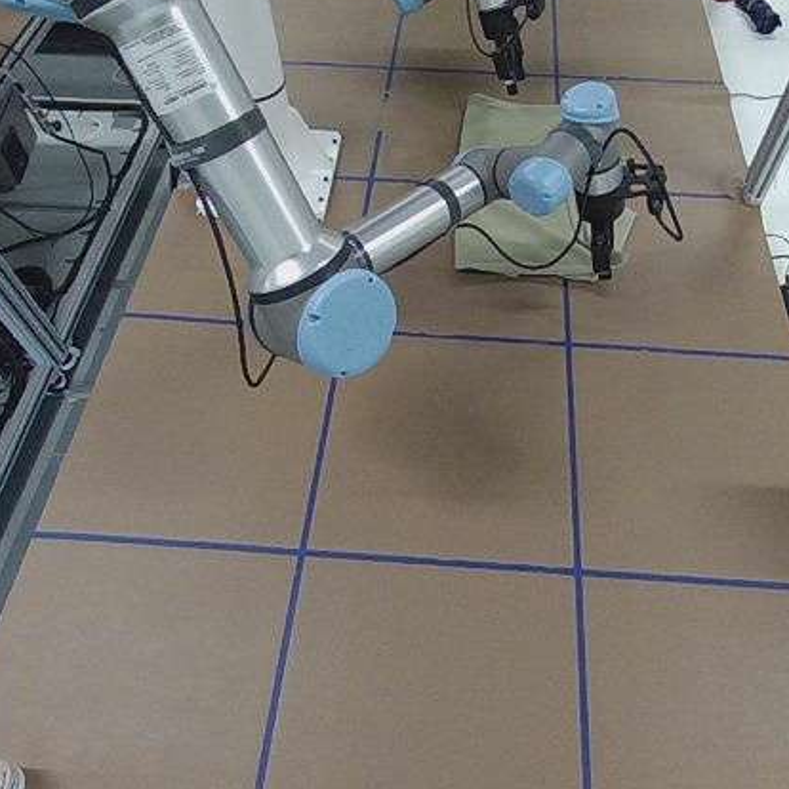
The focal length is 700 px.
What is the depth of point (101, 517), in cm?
105.0
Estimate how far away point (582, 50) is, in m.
1.763
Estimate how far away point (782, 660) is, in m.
0.938
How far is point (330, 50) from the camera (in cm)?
174.4
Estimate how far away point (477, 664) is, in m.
0.933
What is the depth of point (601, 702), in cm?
90.9
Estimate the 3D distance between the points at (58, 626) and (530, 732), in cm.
64.8
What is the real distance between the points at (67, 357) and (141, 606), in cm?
142.3
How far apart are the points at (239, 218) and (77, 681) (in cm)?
67.1
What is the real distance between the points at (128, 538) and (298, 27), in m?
1.349
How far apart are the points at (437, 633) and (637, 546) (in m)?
0.317
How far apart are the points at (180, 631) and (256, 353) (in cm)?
46.2
